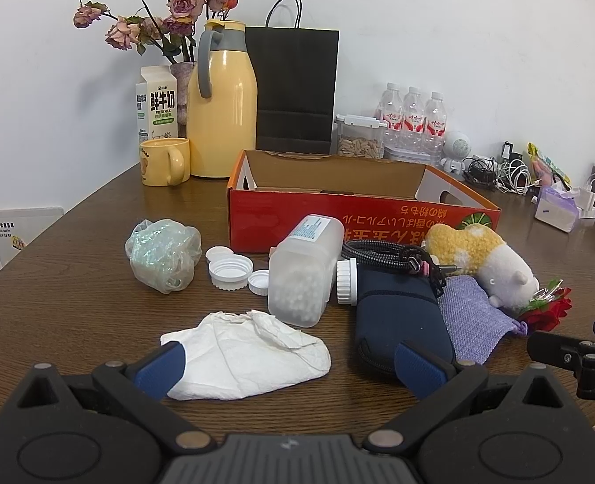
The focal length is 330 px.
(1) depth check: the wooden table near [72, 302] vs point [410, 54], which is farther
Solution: point [410, 54]
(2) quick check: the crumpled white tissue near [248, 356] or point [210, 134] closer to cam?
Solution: the crumpled white tissue near [248, 356]
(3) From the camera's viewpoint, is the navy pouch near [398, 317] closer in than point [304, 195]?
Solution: yes
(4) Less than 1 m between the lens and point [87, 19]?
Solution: yes
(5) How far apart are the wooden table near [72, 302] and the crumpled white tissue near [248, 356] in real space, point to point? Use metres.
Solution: 0.184 m
